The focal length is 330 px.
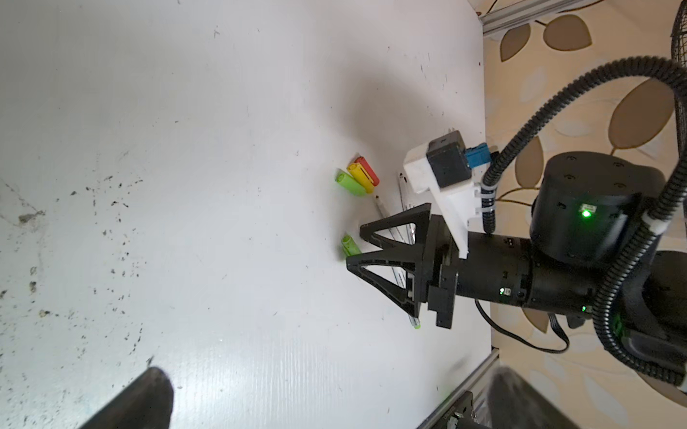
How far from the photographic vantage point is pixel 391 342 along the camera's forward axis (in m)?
0.411

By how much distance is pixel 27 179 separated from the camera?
0.152 m

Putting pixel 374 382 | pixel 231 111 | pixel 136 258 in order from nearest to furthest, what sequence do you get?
pixel 136 258 < pixel 231 111 < pixel 374 382

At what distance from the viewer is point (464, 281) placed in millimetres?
284

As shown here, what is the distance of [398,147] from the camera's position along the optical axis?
1.437ft

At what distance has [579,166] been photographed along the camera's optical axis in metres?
0.237

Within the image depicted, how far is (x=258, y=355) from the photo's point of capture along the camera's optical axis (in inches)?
10.12

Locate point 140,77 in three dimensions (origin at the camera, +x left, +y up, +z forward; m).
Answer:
(0.125, 0.079, 0.191)

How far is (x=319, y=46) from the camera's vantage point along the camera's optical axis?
31.8 cm

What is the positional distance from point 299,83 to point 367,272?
0.590ft

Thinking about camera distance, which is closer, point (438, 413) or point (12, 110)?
point (12, 110)

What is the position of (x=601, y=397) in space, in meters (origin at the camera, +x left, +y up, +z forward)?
(-0.503, -0.333, 0.666)

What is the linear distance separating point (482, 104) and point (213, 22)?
65.3 centimetres

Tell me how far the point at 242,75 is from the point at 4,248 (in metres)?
0.174

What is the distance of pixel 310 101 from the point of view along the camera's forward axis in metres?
0.308

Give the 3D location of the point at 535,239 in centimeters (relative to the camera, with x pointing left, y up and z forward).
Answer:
(-15.3, -1.8, 26.6)

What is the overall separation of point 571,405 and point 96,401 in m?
0.838

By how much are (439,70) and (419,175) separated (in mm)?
366

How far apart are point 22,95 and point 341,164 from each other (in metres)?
0.246

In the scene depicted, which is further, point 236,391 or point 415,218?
point 415,218

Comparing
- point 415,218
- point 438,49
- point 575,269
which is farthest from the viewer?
point 438,49

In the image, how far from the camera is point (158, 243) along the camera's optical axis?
19.9cm
